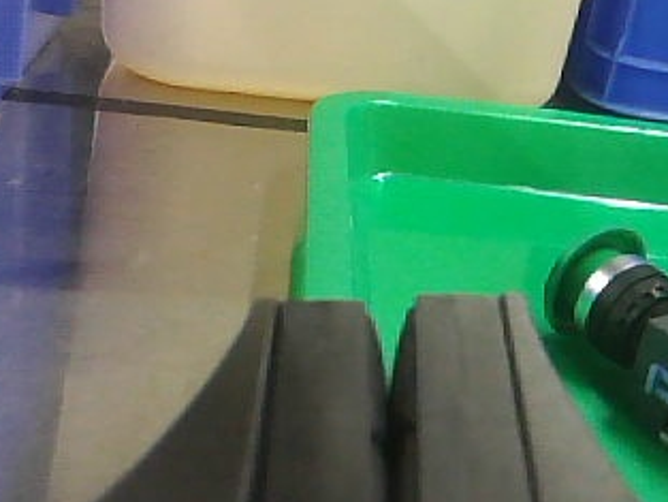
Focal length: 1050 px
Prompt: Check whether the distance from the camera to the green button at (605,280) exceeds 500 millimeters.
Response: no

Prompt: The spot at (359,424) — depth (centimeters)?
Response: about 9 centimeters

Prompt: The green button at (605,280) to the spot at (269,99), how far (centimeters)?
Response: about 22 centimeters

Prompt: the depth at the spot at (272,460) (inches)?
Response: about 3 inches

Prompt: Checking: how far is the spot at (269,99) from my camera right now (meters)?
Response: about 0.48 meters

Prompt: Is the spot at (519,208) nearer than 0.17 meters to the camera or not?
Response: no

